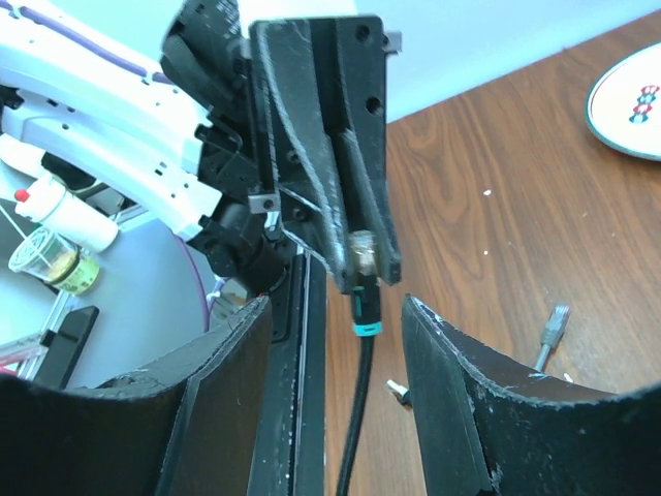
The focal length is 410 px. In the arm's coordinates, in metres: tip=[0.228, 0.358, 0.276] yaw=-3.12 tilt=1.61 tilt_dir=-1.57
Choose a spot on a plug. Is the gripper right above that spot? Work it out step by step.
Plug: pixel (363, 251)
Spot straight below the gripper: (360, 332)
Offset right in the picture ≈ 0.012 m
Offset up in the picture ≈ 0.020 m
Picture right, in the arm's axes = (cos(yaw), sin(yaw)) = (cos(-3.12), sin(-3.12)) = (-1.000, -0.022)
Picture up, in the arm's axes = (-sin(yaw), cos(yaw)) = (0.022, -1.000)
Move = offset right × picture right + offset up × picture up = 0.012 × (-1.000, -0.022) + 0.020 × (0.022, -1.000) = (-0.012, -0.020) m
Target = tip + move = (0.228, 0.358) + (-0.012, -0.020) = (0.216, 0.338) m
Length of the move = √((-0.012)² + (-0.020)²) = 0.023 m
Lined up (within 0.02 m)? 0.023 ≥ 0.02, so no
